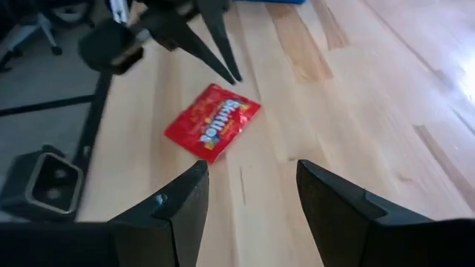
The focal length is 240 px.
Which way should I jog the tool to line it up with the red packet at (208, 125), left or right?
Left, judging by the image.
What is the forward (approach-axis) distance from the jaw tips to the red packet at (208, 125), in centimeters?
Approximately 14.1 centimeters.
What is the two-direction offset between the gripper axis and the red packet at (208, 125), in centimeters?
Move 3.9 centimeters left and 2.6 centimeters down.
